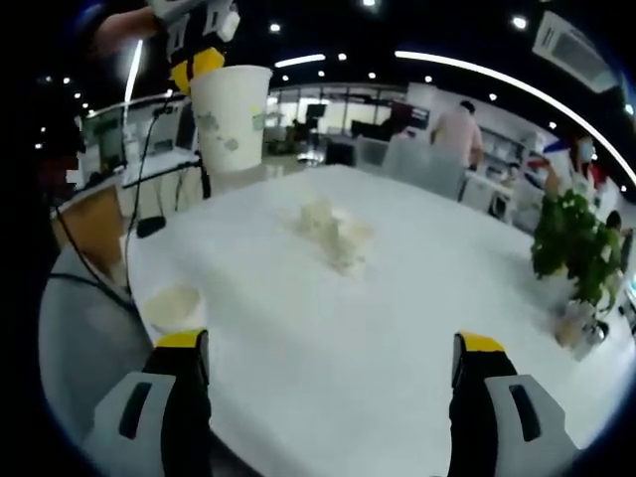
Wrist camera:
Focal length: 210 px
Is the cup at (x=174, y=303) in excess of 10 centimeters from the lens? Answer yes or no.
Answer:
Yes
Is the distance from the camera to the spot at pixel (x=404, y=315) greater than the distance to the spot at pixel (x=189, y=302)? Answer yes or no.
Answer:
Yes
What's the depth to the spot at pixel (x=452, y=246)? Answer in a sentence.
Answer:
Looking through the camera, the spot at pixel (x=452, y=246) is about 52.5 centimeters away.
